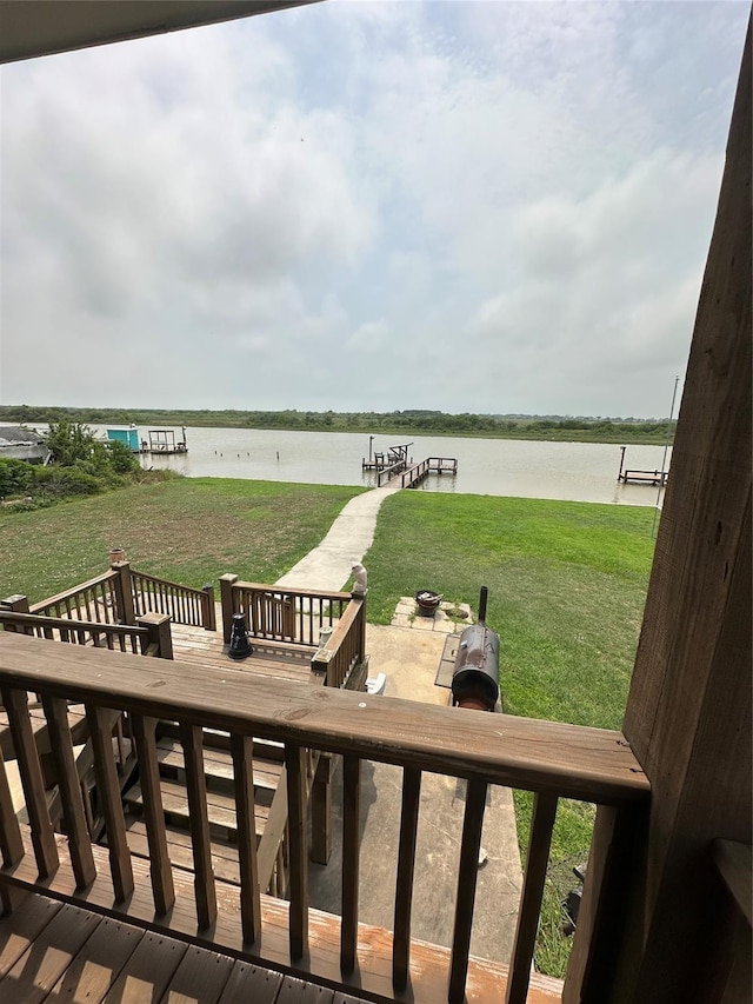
The wooden post @ column 297, row 850 is at a depth of 1.77 m.
The distance between the camera and the weathered wood plank @ column 406, row 876 comes out to 1.73 m.
Of the spot at pixel column 245, row 713 and the spot at pixel column 724, row 632, the one nearer the lens is the spot at pixel column 724, row 632.
The distance between the camera and the spot at pixel column 635, row 820 comes out to 1.54 m.
Relative to the camera, the spot at pixel column 554, row 765 sits at a depth of 1.54 m.
The segment joining the weathered wood plank @ column 406, row 876 and the wooden post @ column 297, row 850 has a length of 0.37 m.
